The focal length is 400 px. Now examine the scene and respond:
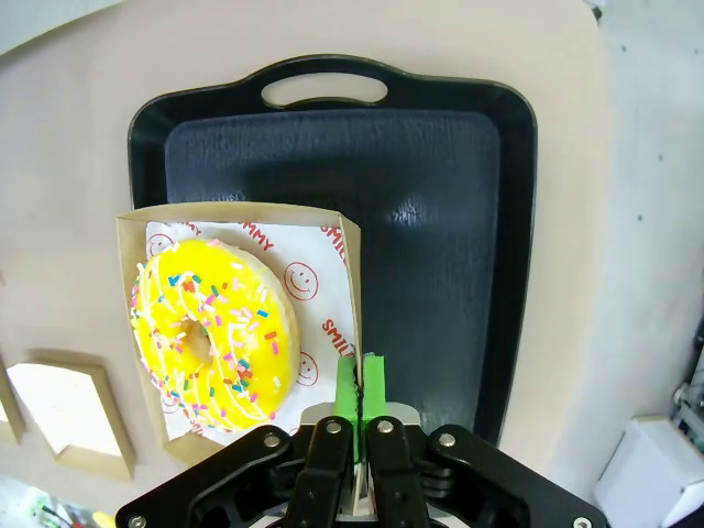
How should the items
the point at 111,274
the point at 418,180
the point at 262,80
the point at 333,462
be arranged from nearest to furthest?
the point at 333,462
the point at 262,80
the point at 418,180
the point at 111,274

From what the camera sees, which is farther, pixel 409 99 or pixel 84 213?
pixel 84 213

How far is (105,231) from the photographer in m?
0.295

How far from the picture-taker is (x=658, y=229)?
3.631 feet

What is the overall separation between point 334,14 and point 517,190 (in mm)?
181

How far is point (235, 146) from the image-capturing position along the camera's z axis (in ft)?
0.888

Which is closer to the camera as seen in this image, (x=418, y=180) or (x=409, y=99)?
(x=409, y=99)

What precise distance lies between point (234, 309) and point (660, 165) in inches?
57.08

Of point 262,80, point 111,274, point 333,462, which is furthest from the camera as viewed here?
point 111,274

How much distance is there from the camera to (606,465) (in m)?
1.459

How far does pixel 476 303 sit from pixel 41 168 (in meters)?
0.402

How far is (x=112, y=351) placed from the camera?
1.084 feet

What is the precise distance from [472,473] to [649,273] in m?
1.496

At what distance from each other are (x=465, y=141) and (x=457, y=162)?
0.017m

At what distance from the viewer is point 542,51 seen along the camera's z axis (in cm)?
24.5

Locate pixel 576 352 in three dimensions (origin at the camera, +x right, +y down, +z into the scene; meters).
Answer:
(0.203, 0.071, 0.319)

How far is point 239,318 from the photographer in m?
0.155

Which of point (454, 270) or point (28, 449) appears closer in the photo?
point (454, 270)

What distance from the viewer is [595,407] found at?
4.421 feet

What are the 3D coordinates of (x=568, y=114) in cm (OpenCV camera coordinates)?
(16.5, -12.2, 25.9)

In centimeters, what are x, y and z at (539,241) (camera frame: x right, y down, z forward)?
(14.6, -2.5, 29.0)

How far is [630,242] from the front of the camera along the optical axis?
112.7 centimetres

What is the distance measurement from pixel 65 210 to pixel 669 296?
5.668 feet
